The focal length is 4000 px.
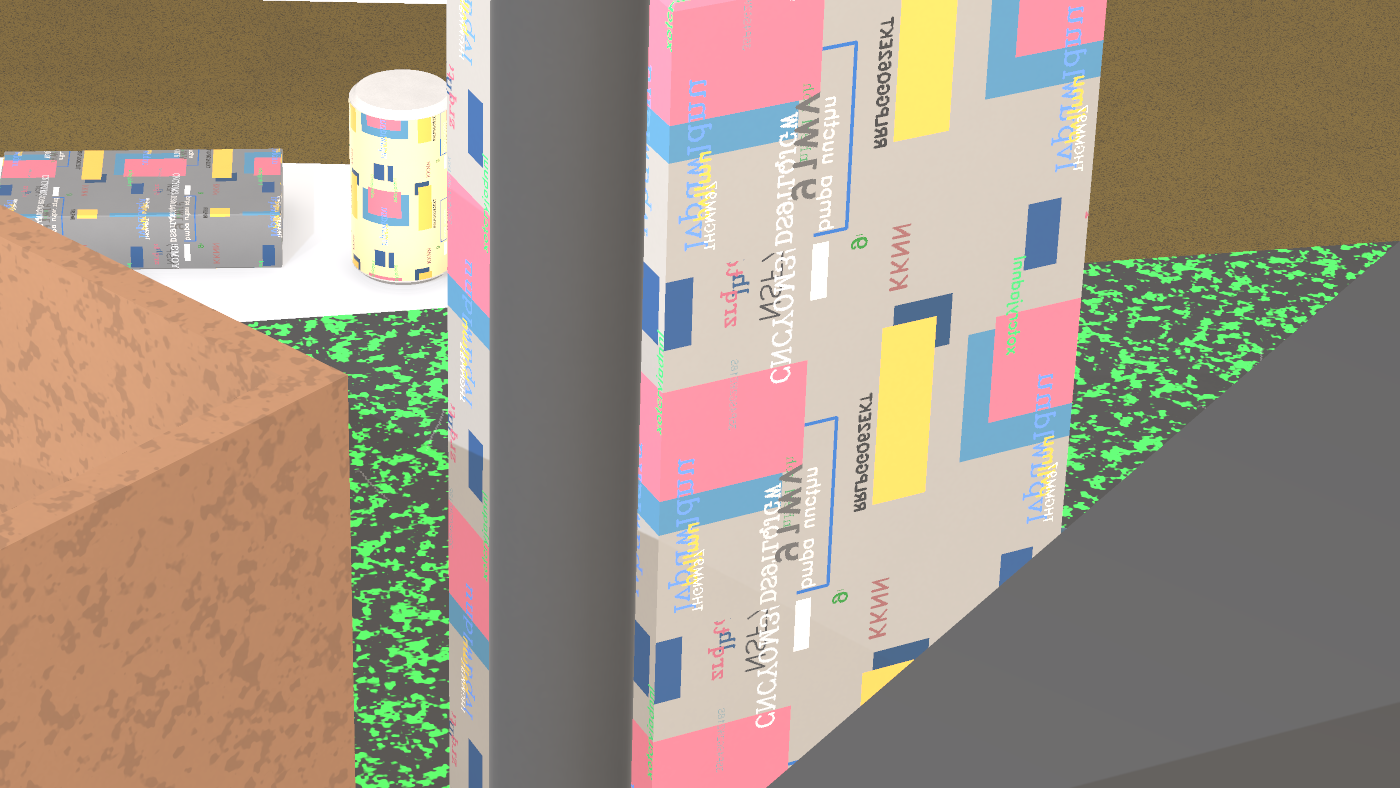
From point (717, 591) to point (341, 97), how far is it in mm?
2232

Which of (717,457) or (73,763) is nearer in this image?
(73,763)

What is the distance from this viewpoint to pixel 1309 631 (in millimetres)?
385

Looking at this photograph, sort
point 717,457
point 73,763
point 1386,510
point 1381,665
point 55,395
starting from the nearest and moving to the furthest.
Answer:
point 1381,665 < point 1386,510 < point 73,763 < point 55,395 < point 717,457

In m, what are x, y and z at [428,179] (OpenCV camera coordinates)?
(-0.168, -0.133, 2.475)

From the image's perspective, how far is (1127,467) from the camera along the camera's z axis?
805mm

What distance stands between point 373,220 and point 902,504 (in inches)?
76.03

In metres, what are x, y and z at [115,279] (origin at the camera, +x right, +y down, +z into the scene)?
(-0.074, -0.015, 0.507)

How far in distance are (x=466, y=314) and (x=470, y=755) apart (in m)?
0.081

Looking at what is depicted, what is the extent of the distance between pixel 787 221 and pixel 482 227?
6.8 centimetres

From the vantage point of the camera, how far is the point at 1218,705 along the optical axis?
0.374m

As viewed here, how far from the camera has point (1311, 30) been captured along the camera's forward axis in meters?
2.913

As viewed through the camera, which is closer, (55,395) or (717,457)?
(55,395)

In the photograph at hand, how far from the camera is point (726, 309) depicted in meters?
0.544

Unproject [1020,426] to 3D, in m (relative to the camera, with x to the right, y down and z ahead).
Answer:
(0.046, 0.005, 0.579)

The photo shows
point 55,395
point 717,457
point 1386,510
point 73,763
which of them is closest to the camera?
point 1386,510

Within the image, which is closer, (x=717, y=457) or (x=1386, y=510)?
(x=1386, y=510)

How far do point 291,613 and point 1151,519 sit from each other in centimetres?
13.5

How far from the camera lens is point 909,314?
0.559m

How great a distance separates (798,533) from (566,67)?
28.4 centimetres

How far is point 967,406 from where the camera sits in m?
0.572

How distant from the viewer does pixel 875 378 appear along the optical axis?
0.562 meters

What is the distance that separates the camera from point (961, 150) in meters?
0.550
